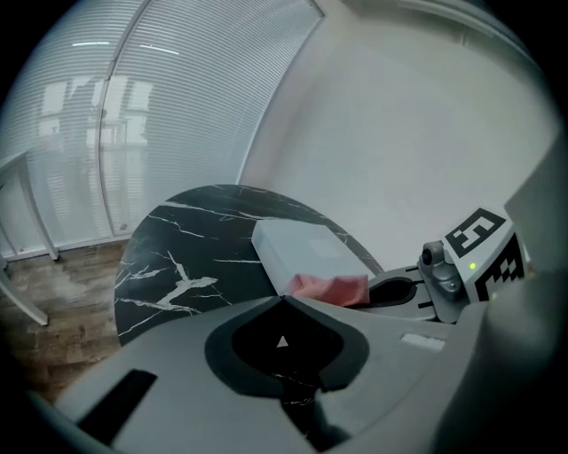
the cloth at (330, 286) depth (from camera): 0.130 meters.
viewer distance to the point at (332, 131): 0.863 meters.
dist the point at (362, 223) to the cloth at (330, 286): 0.847 meters.
